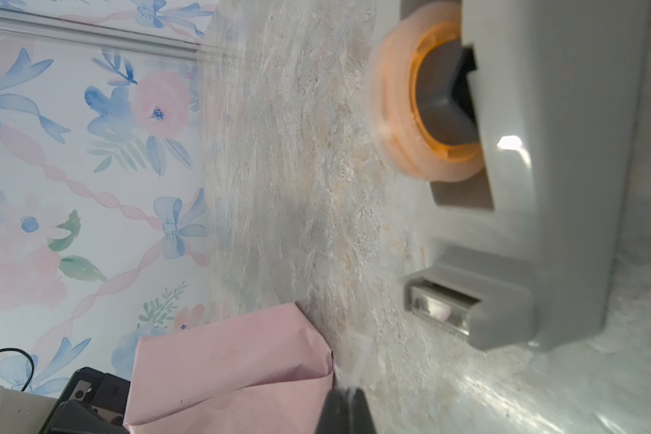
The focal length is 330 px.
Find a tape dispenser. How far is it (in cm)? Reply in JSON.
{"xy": [558, 127], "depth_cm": 7.7}
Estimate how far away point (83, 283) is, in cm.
73.1
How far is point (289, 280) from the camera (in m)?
0.332
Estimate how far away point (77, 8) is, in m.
0.624
